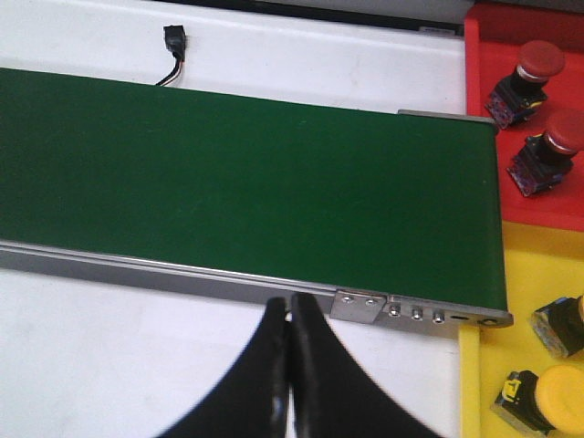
<question>Of point 455,100 and point 477,161, which lies nearer to the camera?</question>
<answer>point 477,161</answer>
<question>Of point 414,203 and point 259,64, which lies nearer to the camera?</question>
<answer>point 414,203</answer>
<question>Of point 140,330 and point 328,286, which lies nearer to the camera?</question>
<answer>point 328,286</answer>
<question>Checking: how far is point 268,166 from my camera right now?</question>
<answer>approx. 33.6 cm</answer>
<question>What's the length of the vector from point 140,330 to point 268,166?</question>
<answer>approx. 16.2 cm</answer>
